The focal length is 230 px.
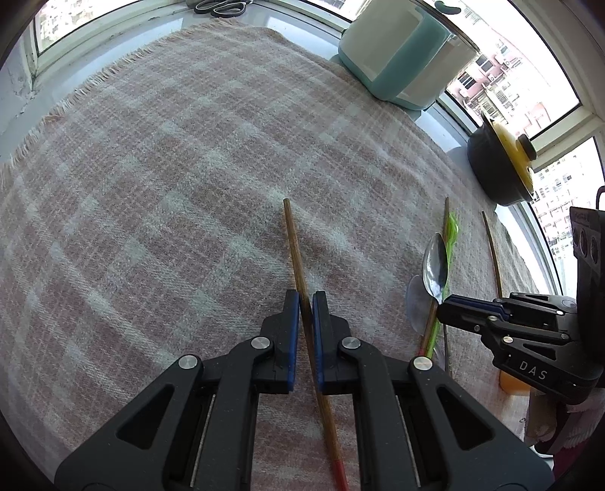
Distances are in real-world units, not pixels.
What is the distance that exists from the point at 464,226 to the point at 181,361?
0.952ft

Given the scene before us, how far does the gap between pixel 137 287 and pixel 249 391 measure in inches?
3.48

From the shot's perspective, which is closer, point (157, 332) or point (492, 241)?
point (157, 332)

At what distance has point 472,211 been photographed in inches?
9.84

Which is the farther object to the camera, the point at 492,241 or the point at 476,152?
the point at 476,152

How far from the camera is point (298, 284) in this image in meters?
0.13

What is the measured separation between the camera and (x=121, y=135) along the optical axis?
4.68 inches

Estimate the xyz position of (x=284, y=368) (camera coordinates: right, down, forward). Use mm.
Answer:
(-6, 44, 70)

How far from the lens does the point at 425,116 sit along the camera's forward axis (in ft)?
0.97

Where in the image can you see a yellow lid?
[512,146]

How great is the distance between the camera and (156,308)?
102 mm

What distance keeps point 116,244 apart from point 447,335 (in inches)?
10.26

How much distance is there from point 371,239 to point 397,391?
0.384 ft

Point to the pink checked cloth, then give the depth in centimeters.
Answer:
(170, 181), 12.6 centimeters

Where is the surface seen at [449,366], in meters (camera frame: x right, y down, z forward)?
(0.133, 0.117, 0.158)

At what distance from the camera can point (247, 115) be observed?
16.3 centimetres

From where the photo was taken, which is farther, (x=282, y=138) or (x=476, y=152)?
(x=476, y=152)

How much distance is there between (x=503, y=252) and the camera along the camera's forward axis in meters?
0.26

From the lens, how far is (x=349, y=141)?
0.19m
